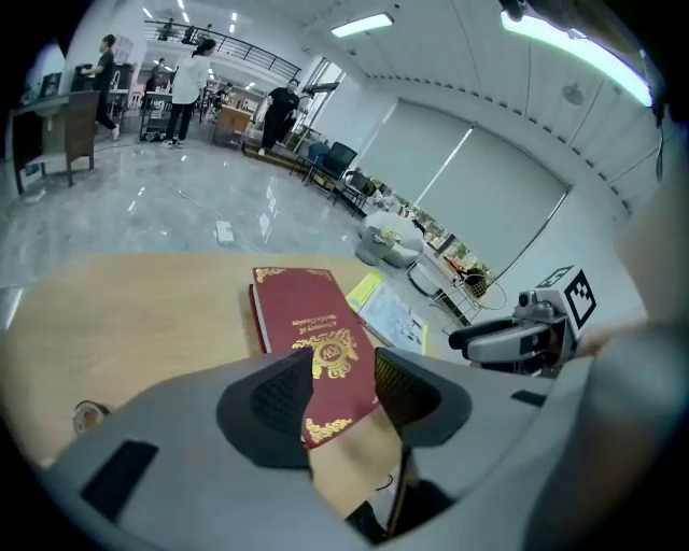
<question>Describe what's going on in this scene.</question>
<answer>A gripper is held over a light wooden table with books on it, and another gripper carrying a black-and-white marker is at the right. Behind the table is a large bright room with a shiny grey floor, chairs and several people. Pale blinds cover the big windows on the right.</answer>
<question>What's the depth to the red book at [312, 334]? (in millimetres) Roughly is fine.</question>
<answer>Around 234 mm.</answer>
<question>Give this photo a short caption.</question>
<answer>A gripper reaches toward a dark red book with gold decoration on a wooden table.</answer>
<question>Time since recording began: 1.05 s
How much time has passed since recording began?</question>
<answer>1.05 seconds have passed since recording began.</answer>
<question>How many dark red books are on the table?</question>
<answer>Just one</answer>
